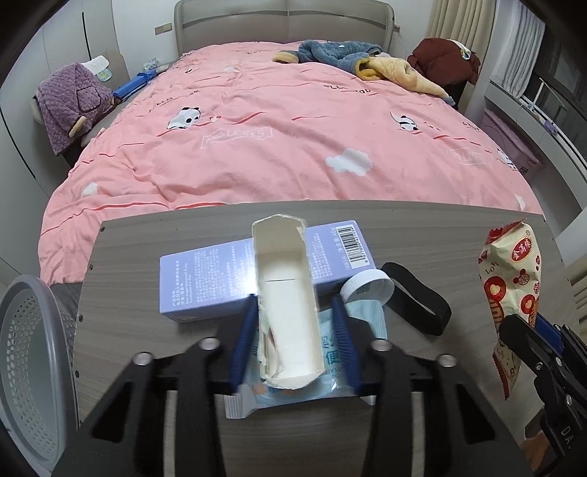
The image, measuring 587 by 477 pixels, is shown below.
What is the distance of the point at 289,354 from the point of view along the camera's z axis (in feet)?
0.281

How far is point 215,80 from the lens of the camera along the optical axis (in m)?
0.611

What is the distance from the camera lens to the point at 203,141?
0.388 meters

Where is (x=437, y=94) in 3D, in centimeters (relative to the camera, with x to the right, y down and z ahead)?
(70.5, -76.7, 74.4)

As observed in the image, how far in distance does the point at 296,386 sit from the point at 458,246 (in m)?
0.222

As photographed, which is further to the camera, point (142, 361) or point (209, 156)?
point (209, 156)

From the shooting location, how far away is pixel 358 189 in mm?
333

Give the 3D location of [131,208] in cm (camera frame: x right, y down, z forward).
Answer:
(-27.9, -7.2, 30.8)

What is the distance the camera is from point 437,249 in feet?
0.644

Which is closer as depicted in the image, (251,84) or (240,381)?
(240,381)

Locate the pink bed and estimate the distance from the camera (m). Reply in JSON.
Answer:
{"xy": [276, 128], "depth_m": 0.401}

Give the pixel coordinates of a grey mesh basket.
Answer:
(26, 359)

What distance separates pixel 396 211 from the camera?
21.7 centimetres

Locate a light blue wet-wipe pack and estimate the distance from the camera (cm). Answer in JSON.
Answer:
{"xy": [330, 348], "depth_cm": 11.6}

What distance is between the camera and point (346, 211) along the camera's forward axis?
212 mm

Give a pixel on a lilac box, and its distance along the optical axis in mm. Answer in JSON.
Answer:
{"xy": [205, 279], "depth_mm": 139}

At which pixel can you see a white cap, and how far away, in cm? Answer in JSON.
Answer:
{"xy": [367, 284], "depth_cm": 14.9}

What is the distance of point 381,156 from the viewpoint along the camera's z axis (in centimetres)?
35.6

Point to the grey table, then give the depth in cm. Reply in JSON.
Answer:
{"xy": [121, 293], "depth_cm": 15.9}

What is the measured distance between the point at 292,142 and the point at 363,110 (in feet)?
0.777

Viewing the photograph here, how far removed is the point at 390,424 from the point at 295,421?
4.38 inches

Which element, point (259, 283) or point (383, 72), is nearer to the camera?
point (259, 283)

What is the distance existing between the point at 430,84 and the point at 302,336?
121.6cm
